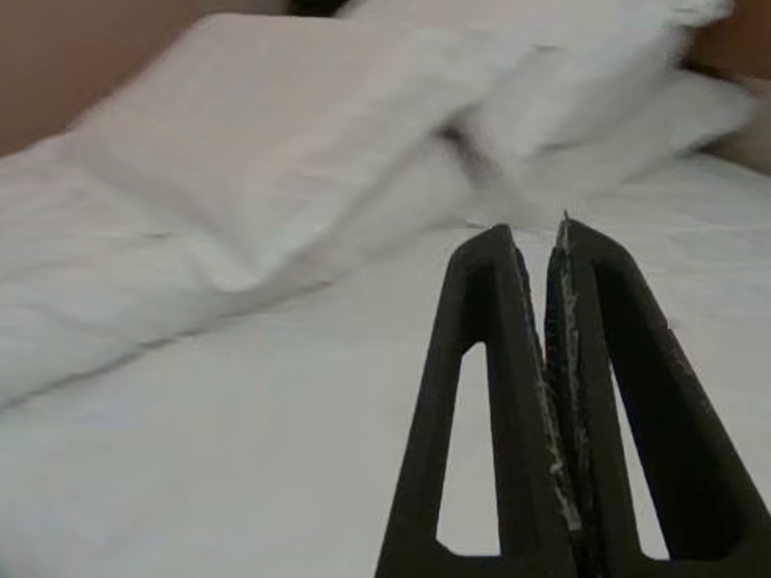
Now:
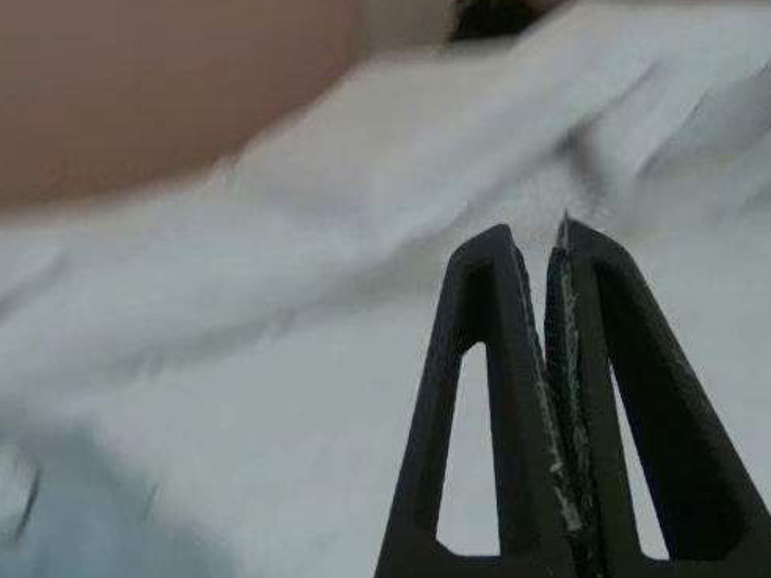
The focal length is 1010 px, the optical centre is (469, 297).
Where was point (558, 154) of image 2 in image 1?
[438, 137]
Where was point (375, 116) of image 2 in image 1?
[231, 94]
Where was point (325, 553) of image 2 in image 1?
out of view
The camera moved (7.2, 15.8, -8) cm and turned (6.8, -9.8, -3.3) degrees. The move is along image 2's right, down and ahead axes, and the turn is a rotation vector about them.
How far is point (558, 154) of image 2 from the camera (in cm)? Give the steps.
In image 1: (438, 137)
Lens distortion: small
Without the rotation = (438, 137) rotated by (-6.8, 9.8, 3.3) degrees = (617, 261)
Parallax in y = 261 − 154 = 107 px
Pixels from centre = 261 − 297 = -36 px
Depth = (focal length × move down − pixels from centre × move ahead) / parallax = (1010 × 15.8 − (-36) × (-8)) / 107 = (15958 − 288) / 107 = 15670 / 107 = 146.4 cm
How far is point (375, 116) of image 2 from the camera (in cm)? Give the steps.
In image 1: (231, 94)
Lens distortion: small
Without the rotation = (231, 94) rotated by (-6.8, 9.8, 3.3) degrees = (419, 212)
Parallax in y = 212 − 116 = 96 px
Pixels from centre = 212 − 297 = -85 px
Depth = (focal length × move down − pixels from centre × move ahead) / parallax = (1010 × 15.8 − (-85) × (-8)) / 96 = (15958 − 680) / 96 = 15278 / 96 = 159.1 cm
